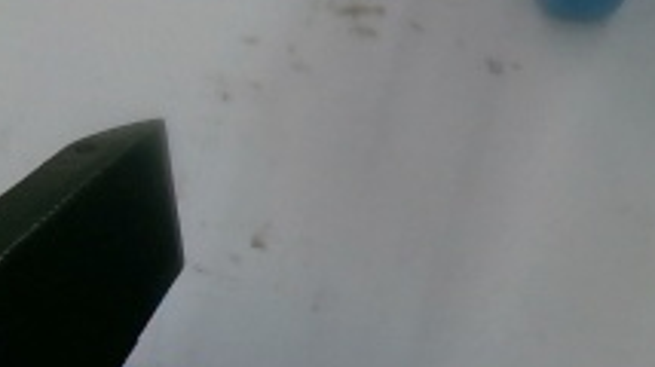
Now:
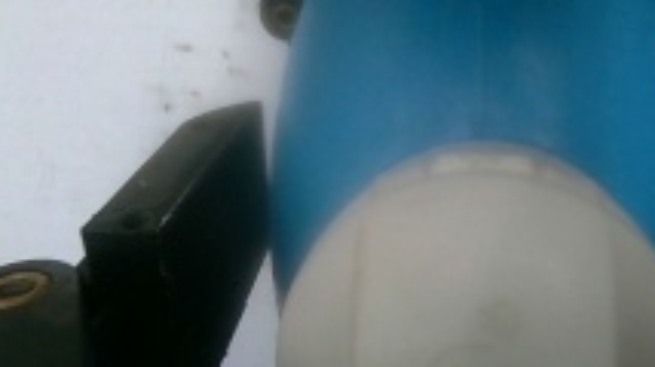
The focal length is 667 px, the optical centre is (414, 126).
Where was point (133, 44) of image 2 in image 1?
[199, 32]
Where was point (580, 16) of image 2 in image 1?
moved
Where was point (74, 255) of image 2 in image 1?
hidden
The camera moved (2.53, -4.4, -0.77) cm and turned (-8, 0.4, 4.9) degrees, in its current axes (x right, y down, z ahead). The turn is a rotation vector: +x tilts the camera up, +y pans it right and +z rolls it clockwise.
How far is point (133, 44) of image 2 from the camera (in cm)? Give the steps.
Match in image 1: (199, 32)
Lens distortion: small
With the camera's turn undone = (199, 32) rotated by (8, -0.4, -4.9) degrees = (176, -46)
Disparity in y = -46 - 44 = -90 px
Pixels from centre = -46 - 126 = -172 px
Depth = (focal length * move down - pixels from centre * move ahead) / disparity = (667 * (-4.4) - (-172) * (-0.77)) / (-90) = (-2934.8 - 132.44) / (-90) = -3067.24 / (-90) = 34.1 cm
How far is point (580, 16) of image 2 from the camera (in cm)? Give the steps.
Match in image 1: it moved, so can't triangulate
Depth by eye ~ 6.1 cm
